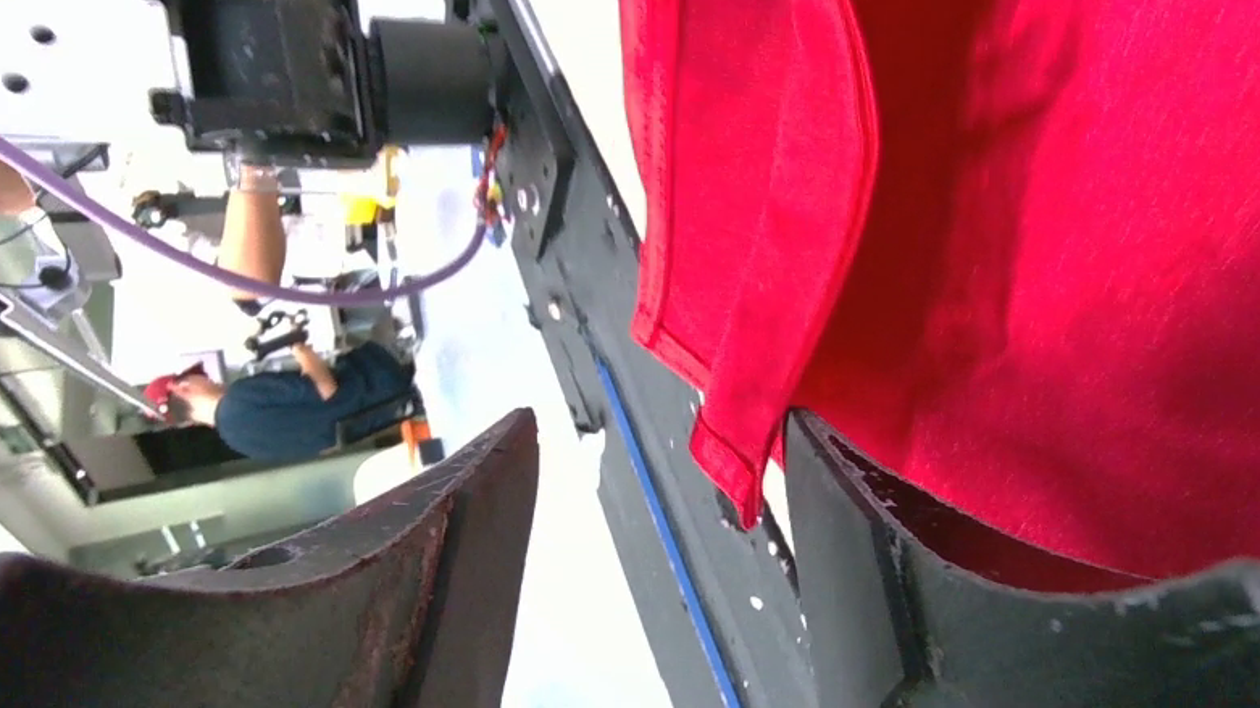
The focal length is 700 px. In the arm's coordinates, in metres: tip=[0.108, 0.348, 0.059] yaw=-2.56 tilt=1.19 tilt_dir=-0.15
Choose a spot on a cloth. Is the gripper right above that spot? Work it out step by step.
Cloth: at (999, 142)
Spot straight below the gripper: (762, 404)
Gap right in the picture ≈ 0.040 m
Gap up in the picture ≈ 0.057 m
Picture right, in the arm's axes = (cos(yaw), sin(yaw)) = (cos(-2.56), sin(-2.56)) = (-0.836, -0.549)
Picture up, in the arm's axes = (-sin(yaw), cos(yaw)) = (0.549, -0.836)
Move = gap right * picture right + gap up * picture up = 0.040 * (-0.836, -0.549) + 0.057 * (0.549, -0.836) = (-0.002, -0.070) m
Goal = tip + move = (0.108, 0.348) + (-0.002, -0.070) = (0.106, 0.278) m
Length of the move = sqrt((-0.002)^2 + (-0.070)^2) = 0.070 m
Lined up (within 0.02 m)? 0.070 >= 0.02, so no
